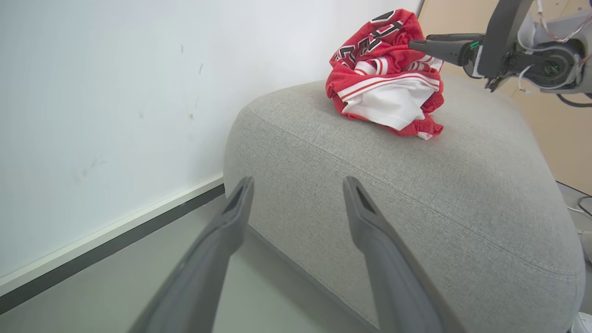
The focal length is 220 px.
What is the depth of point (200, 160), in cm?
52.5
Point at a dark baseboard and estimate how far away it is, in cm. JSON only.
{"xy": [97, 257], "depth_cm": 41.8}
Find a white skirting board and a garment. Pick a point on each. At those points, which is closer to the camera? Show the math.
White skirting board: at (107, 235), depth ≈ 41.0 cm
Garment: at (385, 84), depth ≈ 31.4 cm
Comparison: 31.4 < 41.0
Answer: garment
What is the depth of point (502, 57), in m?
0.218
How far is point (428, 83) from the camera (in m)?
0.325
